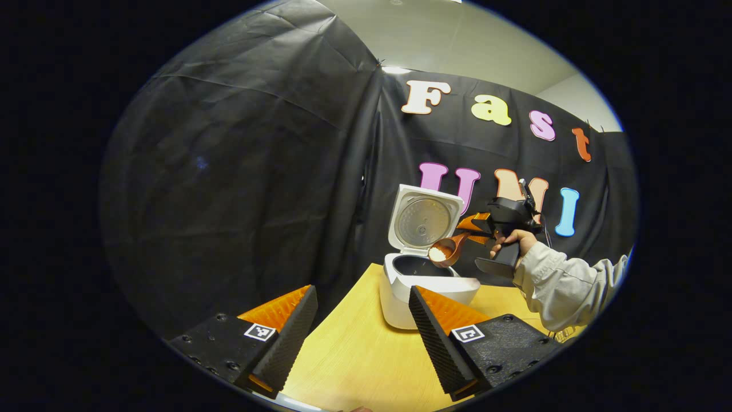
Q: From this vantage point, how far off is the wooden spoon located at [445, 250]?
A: Around 36.5 cm.
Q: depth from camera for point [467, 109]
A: Around 73.4 cm.
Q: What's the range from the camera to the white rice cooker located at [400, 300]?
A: Around 38.4 cm.
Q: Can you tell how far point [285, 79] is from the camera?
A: Around 31.4 cm.
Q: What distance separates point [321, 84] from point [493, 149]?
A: Around 82.4 cm.
